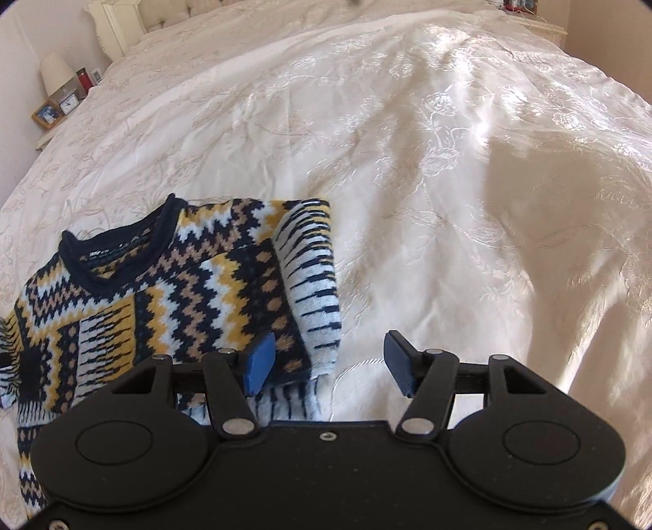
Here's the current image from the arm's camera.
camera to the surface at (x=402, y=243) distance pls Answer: I'd say 21.7 centimeters.
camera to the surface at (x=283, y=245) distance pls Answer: I'd say 22.0 centimeters.
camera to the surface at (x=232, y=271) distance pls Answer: I'd say 22.6 centimeters.
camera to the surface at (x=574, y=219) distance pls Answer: I'd say 16.7 centimeters.
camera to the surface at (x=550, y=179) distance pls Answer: I'd say 19.7 centimeters.
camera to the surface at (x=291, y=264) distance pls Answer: I'd say 20.7 centimeters.
